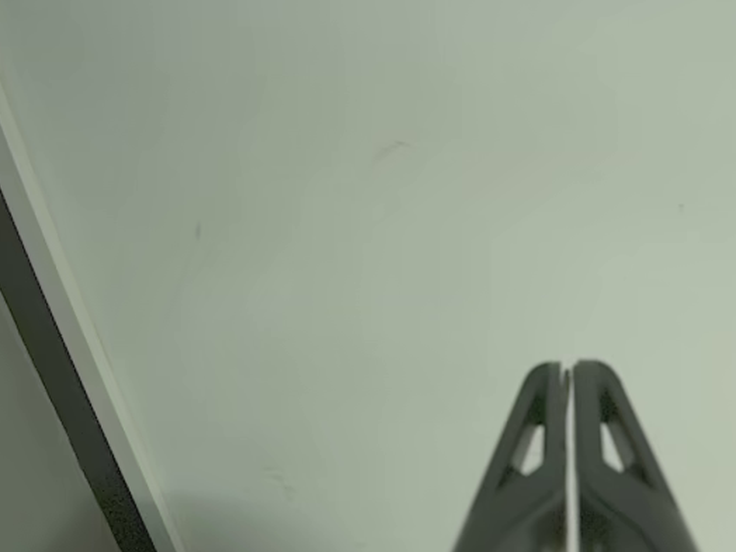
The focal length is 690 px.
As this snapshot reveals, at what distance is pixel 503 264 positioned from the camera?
0.600 meters

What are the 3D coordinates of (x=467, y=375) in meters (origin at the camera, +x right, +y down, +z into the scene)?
(0.095, 0.097, 0.663)

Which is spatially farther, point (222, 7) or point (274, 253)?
point (274, 253)

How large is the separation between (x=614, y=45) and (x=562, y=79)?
0.046m

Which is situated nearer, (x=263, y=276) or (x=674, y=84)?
(x=674, y=84)

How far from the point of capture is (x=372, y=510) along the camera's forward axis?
774mm

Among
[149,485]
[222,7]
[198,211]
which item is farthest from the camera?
[149,485]

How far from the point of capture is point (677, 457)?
64.9 cm

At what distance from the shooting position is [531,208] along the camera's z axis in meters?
0.569

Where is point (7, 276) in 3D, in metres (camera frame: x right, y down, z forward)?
(-0.318, 0.003, 0.718)

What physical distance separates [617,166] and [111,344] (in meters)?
0.510

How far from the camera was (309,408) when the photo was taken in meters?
0.724

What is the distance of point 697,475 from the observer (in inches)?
25.76

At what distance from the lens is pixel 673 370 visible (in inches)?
23.87

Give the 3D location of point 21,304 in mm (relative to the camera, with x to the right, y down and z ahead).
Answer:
(-313, 29, 731)

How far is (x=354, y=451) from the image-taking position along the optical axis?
739mm

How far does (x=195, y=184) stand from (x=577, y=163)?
0.321m

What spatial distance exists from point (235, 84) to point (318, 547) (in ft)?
1.714

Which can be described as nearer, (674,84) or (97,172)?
(674,84)

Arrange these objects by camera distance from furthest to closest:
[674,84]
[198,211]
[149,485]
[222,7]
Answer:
[149,485] > [198,211] > [222,7] > [674,84]

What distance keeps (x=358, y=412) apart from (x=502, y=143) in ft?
1.033

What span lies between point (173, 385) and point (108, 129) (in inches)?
10.09

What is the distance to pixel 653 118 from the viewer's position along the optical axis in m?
0.510
